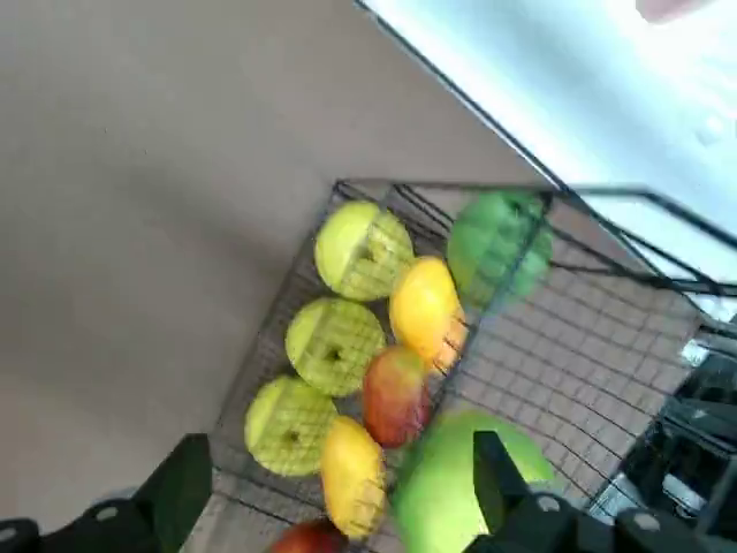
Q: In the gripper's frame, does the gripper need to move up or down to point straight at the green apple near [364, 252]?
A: Up.
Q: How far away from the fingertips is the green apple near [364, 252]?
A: Roughly 0.33 meters.
